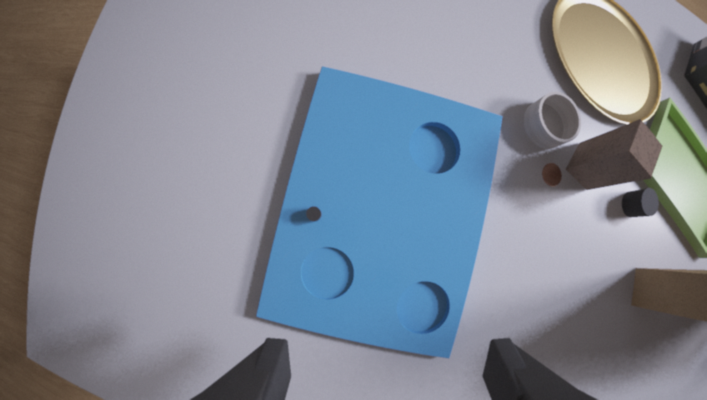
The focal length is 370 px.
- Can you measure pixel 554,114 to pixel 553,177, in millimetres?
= 59
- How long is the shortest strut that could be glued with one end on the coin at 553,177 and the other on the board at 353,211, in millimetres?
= 52
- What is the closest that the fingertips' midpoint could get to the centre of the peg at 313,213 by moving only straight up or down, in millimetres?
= 70
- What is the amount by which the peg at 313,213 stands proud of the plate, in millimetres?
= 13
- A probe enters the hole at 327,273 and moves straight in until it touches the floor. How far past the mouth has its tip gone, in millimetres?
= 4
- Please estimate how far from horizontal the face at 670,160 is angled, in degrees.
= 0
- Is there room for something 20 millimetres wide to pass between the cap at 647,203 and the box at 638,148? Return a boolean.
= True
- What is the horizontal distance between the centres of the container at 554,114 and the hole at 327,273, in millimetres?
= 228
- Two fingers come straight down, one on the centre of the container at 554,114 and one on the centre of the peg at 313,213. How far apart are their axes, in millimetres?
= 216
